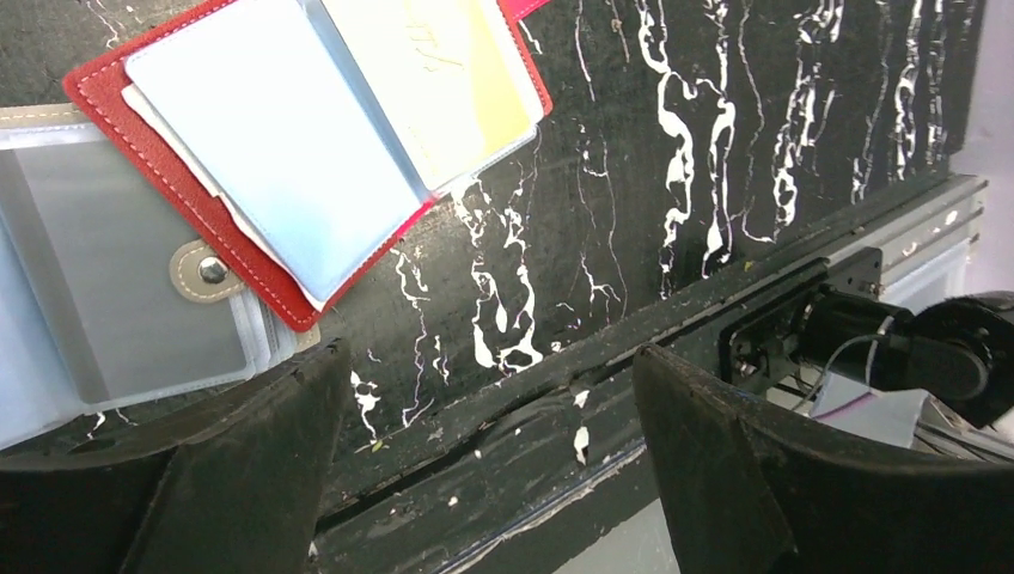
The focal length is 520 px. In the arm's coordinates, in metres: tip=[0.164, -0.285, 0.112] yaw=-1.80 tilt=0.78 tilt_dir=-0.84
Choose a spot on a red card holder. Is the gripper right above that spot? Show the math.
Red card holder: at (96, 83)
Where the gripper would land: (380, 280)
Gap right in the picture ≈ -0.089 m
Gap up in the picture ≈ 0.075 m
Picture right, in the arm's axes = (cos(yaw), sin(yaw)) = (cos(-1.80), sin(-1.80)) = (-0.227, -0.974)
Picture up, in the arm's axes = (-sin(yaw), cos(yaw)) = (0.974, -0.227)
Move = gap right · picture right + gap up · picture up = -0.089 · (-0.227, -0.974) + 0.075 · (0.974, -0.227) = (0.093, 0.070) m
Goal = tip + move = (0.164, -0.285) + (0.093, 0.070) = (0.257, -0.215) m
Distance to move = √(0.093² + 0.070²) = 0.116 m
Lined up (within 0.02 m)? 0.116 ≥ 0.02, so no
